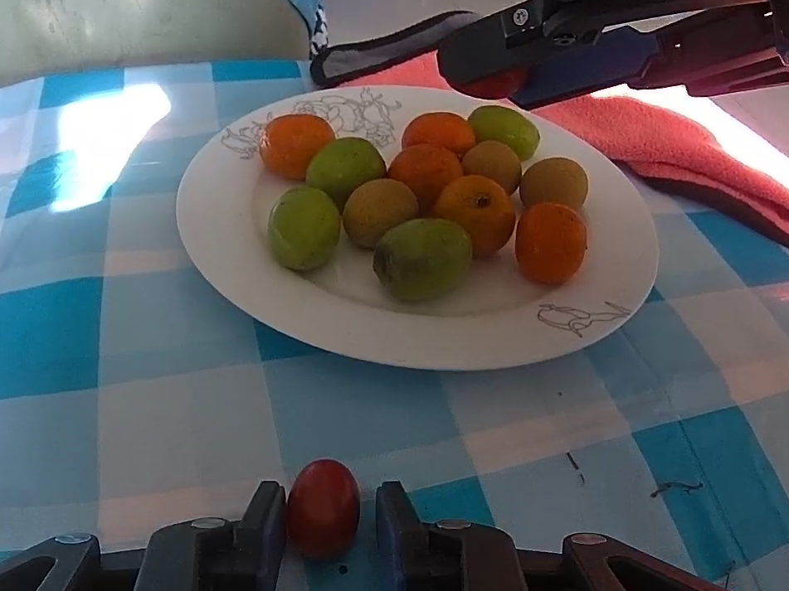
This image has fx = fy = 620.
Would the small red tomato at (320,507) need a longer hook than the green round fruit at (301,223) to pull it in to the camera?
Answer: no
If the true camera distance of the small red tomato at (320,507) were mistakenly recorded as the distance of the green round fruit at (301,223), would the recorded value for the green round fruit at (301,223) be too low or too high?
Answer: too low
After a left-right mirror of this image, would the part of the pink towel at (665,148) sit in the right or left half?
Answer: left
